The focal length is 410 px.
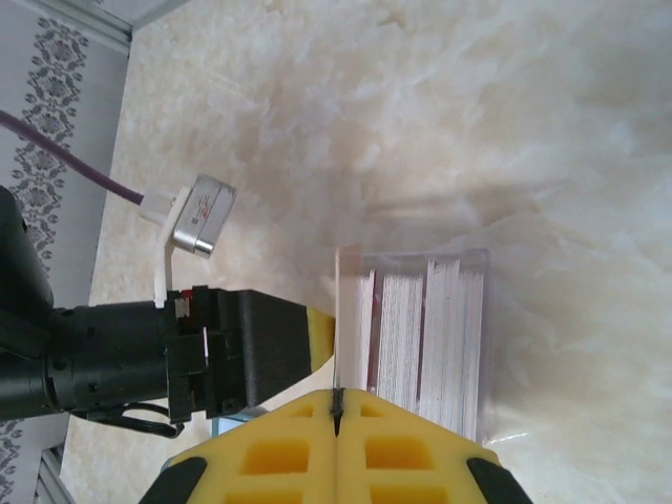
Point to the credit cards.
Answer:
(405,326)

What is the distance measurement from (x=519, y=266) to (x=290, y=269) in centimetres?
18.5

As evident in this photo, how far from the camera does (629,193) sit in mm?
199

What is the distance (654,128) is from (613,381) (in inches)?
4.82

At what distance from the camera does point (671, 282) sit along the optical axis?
185 millimetres

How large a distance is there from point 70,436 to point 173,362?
587mm

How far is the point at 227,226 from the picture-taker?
0.415 meters

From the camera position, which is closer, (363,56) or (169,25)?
(363,56)

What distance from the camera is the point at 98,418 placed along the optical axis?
0.223 metres

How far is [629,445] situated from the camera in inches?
7.43

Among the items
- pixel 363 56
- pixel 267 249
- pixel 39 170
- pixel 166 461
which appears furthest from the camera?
pixel 39 170

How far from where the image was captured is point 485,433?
0.757 feet

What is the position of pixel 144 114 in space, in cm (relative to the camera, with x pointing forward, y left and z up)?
(57.9, 27.1, 20.0)

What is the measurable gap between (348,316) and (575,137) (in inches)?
6.08

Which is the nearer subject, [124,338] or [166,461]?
[124,338]

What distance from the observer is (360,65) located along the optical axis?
0.322 metres

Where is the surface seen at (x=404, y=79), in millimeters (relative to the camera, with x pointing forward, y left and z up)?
(293, -49, 126)

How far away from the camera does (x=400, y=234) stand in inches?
11.12
